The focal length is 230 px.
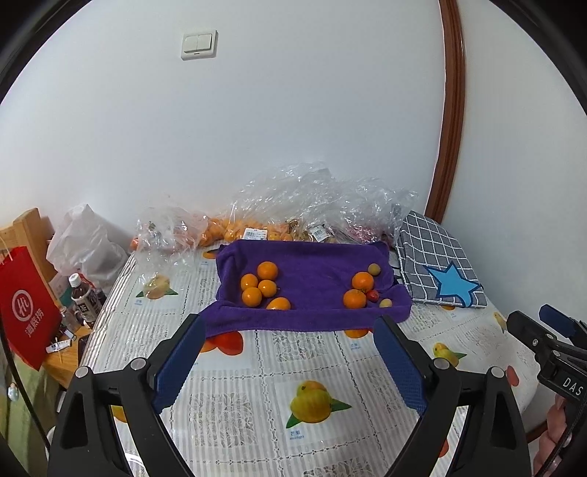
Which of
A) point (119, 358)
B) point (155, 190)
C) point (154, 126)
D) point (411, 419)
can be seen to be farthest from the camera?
point (155, 190)

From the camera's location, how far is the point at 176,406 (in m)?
0.211

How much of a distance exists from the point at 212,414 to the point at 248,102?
2.096 feet

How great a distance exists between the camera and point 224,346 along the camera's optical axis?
306 mm

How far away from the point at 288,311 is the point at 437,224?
0.576 metres

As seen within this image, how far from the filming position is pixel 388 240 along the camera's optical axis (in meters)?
0.553

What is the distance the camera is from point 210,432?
0.191 meters

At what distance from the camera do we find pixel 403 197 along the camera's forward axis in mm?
547

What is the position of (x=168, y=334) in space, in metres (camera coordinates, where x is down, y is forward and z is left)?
(0.128, 0.306, 0.194)

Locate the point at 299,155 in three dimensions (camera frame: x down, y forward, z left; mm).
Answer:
(-269, 576, -24)

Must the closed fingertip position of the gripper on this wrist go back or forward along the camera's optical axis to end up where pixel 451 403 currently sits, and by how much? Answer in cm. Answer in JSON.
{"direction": "back", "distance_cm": 8.4}

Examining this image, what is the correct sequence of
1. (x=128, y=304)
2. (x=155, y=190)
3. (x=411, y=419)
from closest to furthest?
1. (x=411, y=419)
2. (x=128, y=304)
3. (x=155, y=190)

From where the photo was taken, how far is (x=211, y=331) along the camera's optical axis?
1.045 ft

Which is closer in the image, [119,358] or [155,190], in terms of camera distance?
[119,358]

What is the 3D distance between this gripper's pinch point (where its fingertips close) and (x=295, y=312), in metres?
0.209

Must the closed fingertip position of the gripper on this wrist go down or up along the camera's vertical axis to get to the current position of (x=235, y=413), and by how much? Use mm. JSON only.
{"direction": "down", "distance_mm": 160}

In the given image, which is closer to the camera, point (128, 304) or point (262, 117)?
point (128, 304)

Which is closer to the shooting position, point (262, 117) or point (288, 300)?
point (288, 300)

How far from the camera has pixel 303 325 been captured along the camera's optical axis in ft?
1.115

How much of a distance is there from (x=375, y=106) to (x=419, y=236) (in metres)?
0.399

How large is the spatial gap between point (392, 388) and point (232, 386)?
0.733 ft

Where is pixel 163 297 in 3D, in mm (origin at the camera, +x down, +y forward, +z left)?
(81, 371, 238)

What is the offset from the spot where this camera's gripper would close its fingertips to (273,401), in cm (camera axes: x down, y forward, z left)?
(15.2, 11.1, 2.0)

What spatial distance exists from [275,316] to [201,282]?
0.598 feet

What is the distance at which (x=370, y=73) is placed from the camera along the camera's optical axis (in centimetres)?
46.7

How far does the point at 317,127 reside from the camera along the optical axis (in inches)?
21.30

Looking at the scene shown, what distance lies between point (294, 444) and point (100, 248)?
60.2 cm
